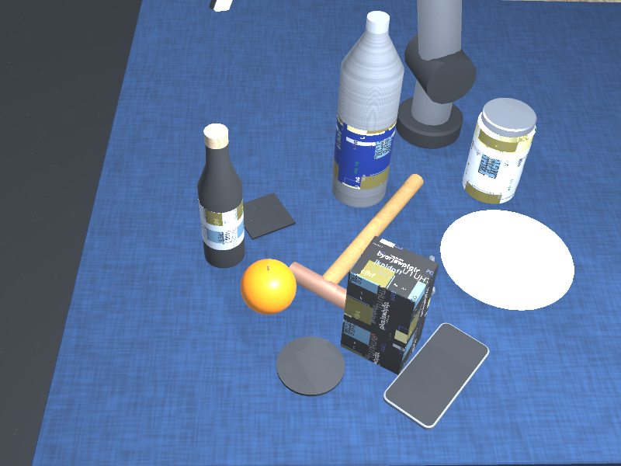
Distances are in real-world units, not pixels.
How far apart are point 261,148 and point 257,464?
568mm

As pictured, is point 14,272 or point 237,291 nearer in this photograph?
point 237,291

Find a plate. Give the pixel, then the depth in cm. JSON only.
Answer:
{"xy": [507, 259], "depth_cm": 111.0}

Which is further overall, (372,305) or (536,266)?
(536,266)

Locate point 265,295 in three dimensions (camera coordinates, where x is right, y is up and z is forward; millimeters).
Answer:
(-59, -82, 982)

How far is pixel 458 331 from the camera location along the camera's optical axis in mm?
1013

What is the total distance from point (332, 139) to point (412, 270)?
0.458 metres

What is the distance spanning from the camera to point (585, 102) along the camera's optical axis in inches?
54.69

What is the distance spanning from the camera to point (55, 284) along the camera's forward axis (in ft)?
6.076

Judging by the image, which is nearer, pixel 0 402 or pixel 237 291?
pixel 237 291

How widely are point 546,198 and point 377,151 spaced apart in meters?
0.311

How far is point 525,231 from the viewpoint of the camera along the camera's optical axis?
3.730ft

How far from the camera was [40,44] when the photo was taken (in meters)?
2.554

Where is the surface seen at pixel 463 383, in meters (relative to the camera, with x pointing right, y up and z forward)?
(0.197, -0.193, 0.958)

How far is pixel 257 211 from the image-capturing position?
116.0 centimetres

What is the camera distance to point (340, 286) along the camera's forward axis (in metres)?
1.037

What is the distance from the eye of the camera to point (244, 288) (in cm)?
99.7

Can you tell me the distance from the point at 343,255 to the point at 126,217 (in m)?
0.342
